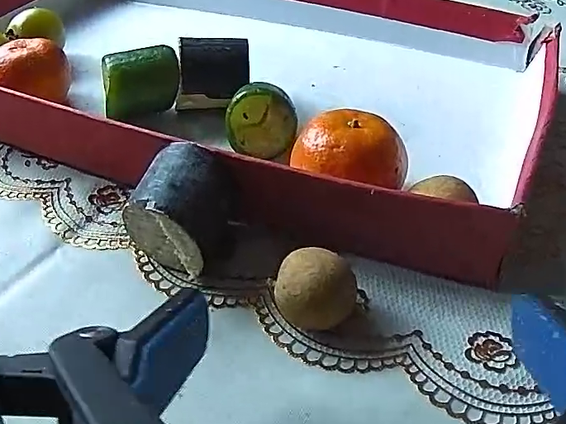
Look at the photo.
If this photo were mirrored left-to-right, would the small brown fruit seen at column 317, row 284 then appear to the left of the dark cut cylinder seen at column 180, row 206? Yes
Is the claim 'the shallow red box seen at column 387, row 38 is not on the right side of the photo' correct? No
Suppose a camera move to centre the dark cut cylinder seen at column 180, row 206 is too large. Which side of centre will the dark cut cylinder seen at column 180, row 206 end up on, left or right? Right
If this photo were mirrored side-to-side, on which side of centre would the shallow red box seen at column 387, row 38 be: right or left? Left
